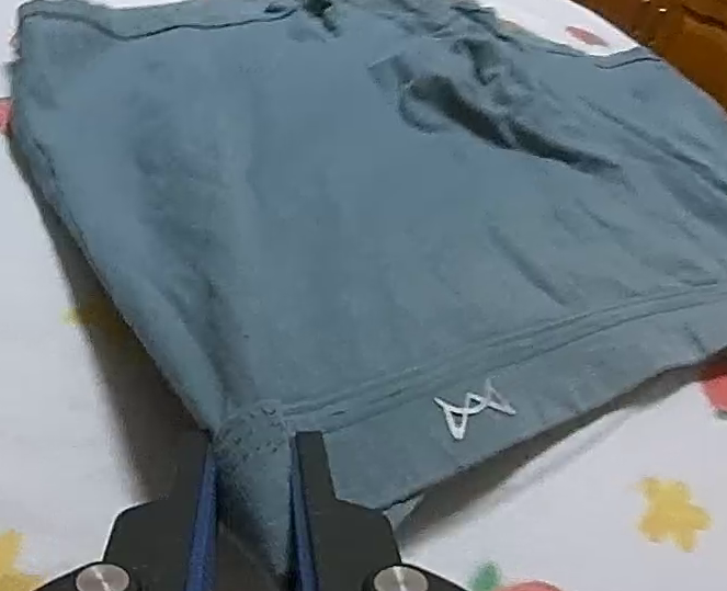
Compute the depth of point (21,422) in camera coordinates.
about 141 mm
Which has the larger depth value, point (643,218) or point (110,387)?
point (643,218)
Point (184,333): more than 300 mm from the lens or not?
no
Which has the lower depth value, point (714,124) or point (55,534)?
point (55,534)
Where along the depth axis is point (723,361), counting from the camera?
about 227 mm
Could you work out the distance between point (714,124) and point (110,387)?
about 355 mm
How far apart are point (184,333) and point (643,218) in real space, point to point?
about 185 mm
